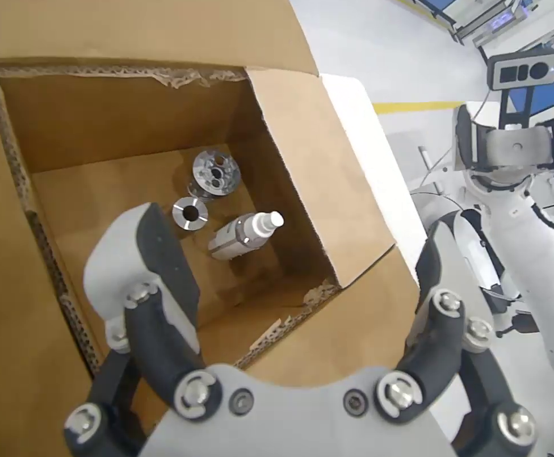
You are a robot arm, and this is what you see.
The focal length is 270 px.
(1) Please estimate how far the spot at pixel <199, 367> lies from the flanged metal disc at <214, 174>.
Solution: 28.1 centimetres
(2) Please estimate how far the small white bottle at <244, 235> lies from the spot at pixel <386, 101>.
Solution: 235.5 centimetres
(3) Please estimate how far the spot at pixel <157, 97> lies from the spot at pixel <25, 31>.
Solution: 9.3 centimetres
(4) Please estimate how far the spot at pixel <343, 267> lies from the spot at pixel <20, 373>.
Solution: 22.7 centimetres
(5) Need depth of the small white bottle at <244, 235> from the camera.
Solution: 27.9 centimetres
